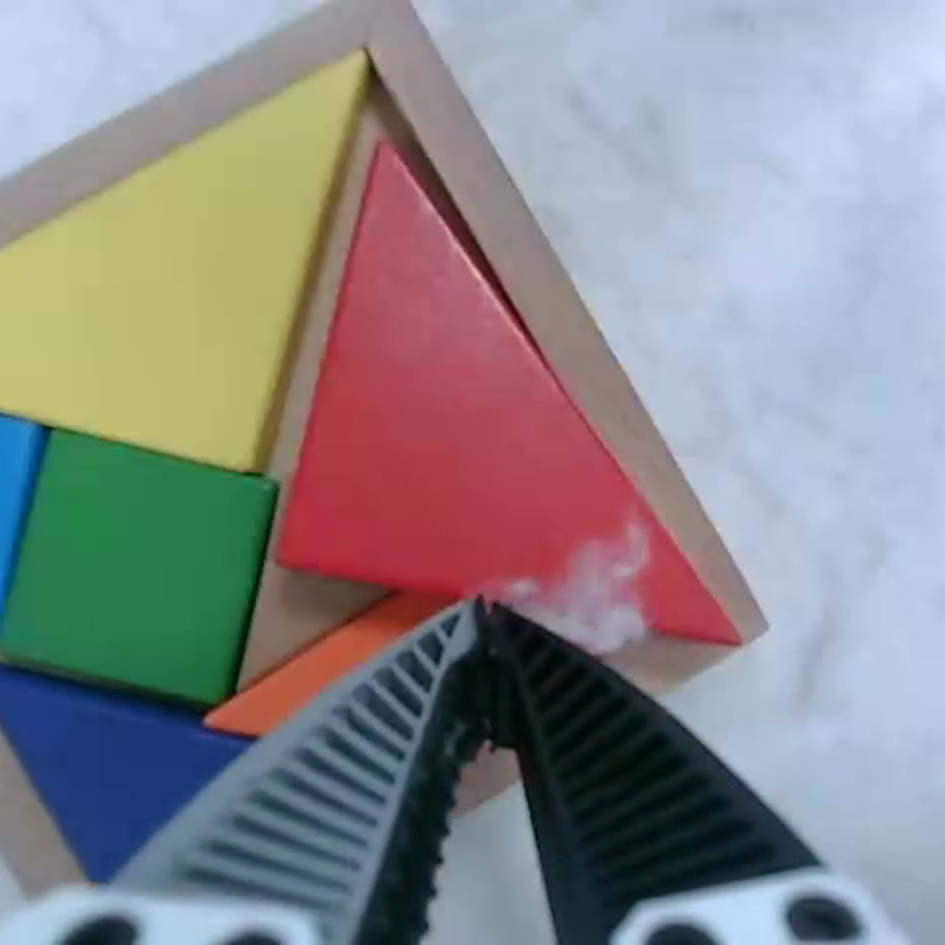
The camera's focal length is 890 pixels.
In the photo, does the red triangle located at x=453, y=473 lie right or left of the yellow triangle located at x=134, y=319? right
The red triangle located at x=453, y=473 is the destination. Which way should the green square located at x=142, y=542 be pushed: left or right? right
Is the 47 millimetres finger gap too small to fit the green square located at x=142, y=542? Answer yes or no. no
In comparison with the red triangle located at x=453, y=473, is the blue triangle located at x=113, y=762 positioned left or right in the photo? left
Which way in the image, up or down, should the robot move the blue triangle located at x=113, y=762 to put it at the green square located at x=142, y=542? up
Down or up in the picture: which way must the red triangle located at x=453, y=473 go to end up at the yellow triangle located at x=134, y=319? up
